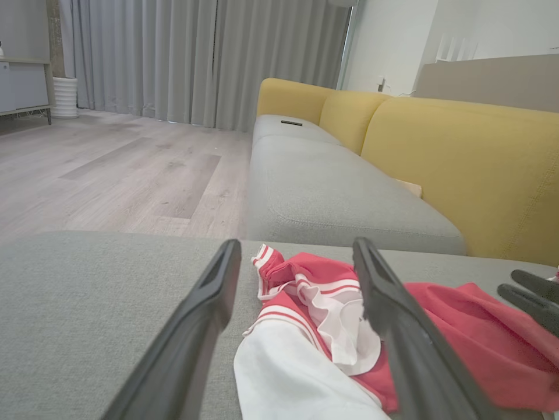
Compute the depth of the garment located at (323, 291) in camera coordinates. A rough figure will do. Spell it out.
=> one foot
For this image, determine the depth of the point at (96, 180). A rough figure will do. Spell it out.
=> five feet
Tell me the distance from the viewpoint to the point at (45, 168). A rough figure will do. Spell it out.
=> five feet
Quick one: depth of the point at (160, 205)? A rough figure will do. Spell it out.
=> four feet
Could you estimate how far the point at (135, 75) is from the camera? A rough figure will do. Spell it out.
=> eleven feet
